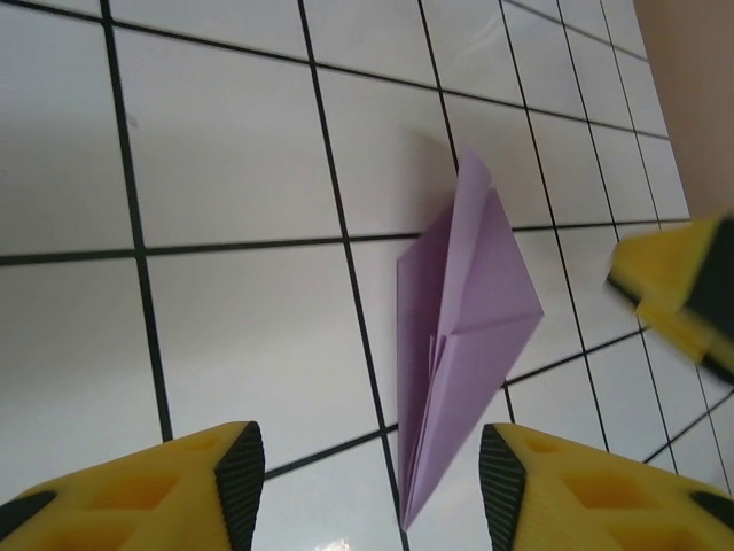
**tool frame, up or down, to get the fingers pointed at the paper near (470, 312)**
Down

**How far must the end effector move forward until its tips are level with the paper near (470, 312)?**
Around 16.5 centimeters

